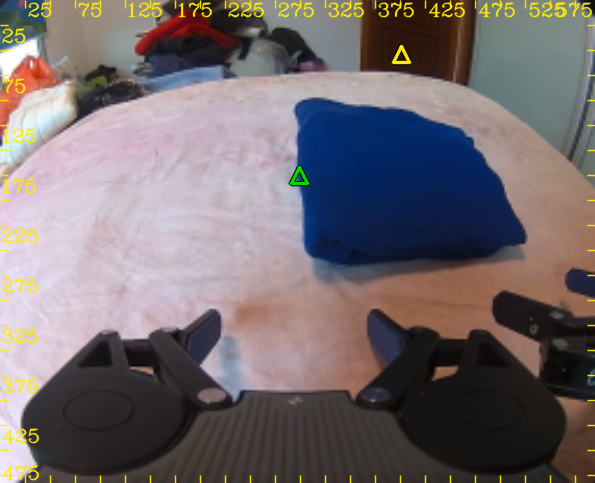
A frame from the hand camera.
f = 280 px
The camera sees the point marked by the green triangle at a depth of 9 inches.
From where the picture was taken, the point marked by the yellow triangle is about 71 inches away.
